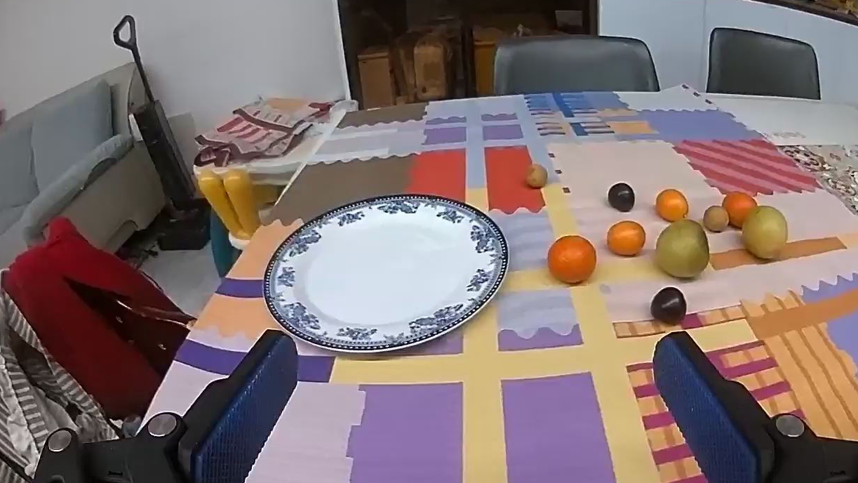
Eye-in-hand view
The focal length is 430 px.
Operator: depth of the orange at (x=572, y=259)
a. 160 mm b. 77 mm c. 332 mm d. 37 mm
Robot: c. 332 mm
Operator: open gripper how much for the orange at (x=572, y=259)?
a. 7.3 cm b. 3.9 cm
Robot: b. 3.9 cm
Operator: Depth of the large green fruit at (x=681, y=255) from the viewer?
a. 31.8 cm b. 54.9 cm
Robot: a. 31.8 cm
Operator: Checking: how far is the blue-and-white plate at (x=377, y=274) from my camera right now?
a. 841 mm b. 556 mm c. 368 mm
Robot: c. 368 mm
